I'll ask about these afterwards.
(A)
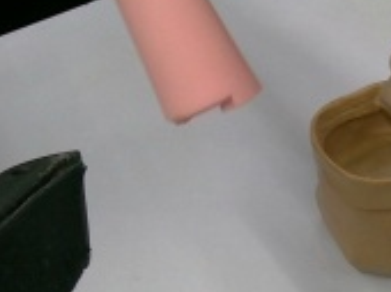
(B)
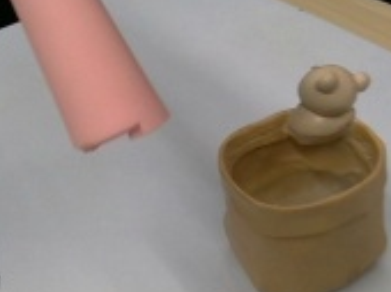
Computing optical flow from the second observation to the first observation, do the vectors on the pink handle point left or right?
Right
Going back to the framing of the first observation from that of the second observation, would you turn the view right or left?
Left
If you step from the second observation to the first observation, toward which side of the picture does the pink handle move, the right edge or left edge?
Right edge
